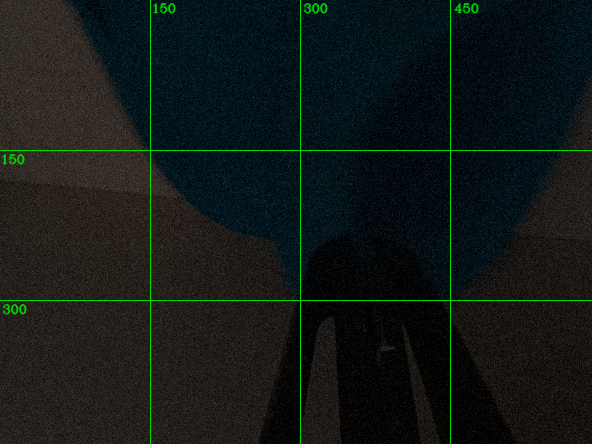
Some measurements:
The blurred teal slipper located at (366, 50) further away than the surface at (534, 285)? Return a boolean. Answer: False
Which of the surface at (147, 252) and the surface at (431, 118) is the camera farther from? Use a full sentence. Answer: Ranking the surface at (147, 252) and the surface at (431, 118) by depth, the farther comes out as the surface at (147, 252).
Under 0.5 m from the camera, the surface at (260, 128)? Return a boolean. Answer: True
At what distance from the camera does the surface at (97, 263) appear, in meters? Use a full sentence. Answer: From the viewpoint of this photo, the surface at (97, 263) is 0.245 m away.
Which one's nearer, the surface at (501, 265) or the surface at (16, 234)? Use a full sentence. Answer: Between the surface at (501, 265) and the surface at (16, 234), the one closer to the camera is the surface at (501, 265).
